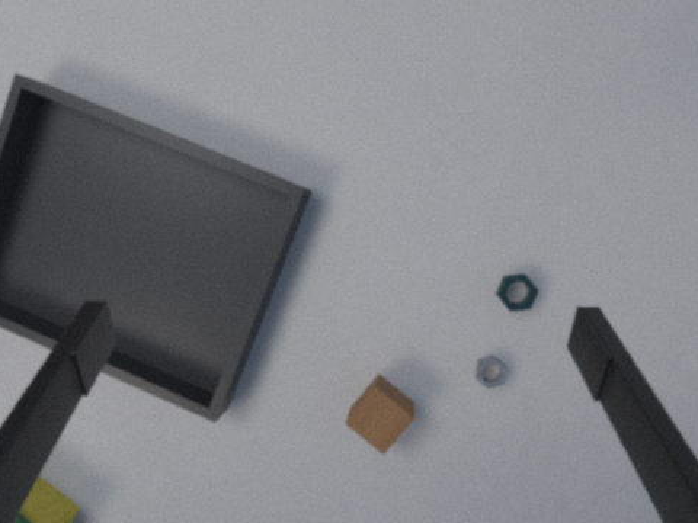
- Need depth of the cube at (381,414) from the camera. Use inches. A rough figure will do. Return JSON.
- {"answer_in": 12}
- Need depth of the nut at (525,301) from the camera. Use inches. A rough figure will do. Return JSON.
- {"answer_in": 13}
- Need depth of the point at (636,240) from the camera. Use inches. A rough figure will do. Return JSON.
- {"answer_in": 13}
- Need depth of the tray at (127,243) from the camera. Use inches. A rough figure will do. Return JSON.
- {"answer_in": 14}
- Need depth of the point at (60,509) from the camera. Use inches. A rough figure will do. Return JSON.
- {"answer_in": 14}
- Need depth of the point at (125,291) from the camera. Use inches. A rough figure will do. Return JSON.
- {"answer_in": 14}
